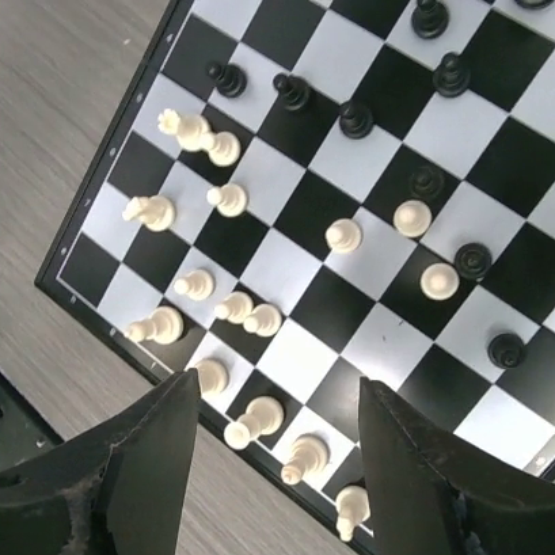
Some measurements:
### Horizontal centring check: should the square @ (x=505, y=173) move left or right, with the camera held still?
left

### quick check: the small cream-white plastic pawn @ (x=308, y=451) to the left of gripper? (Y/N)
N

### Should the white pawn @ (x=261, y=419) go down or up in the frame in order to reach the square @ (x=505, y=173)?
up

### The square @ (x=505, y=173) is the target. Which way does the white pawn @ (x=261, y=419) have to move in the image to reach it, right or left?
right

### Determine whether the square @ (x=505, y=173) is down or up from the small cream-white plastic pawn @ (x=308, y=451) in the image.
up

